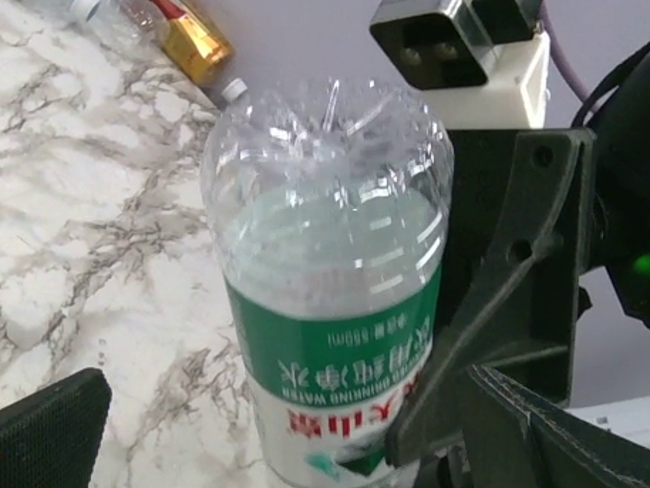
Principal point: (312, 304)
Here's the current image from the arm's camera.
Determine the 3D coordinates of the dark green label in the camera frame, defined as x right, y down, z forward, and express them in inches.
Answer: 0.1, 0.6, 6.6
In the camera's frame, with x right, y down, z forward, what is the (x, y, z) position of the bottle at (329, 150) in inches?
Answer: 0.2, -1.4, 5.7
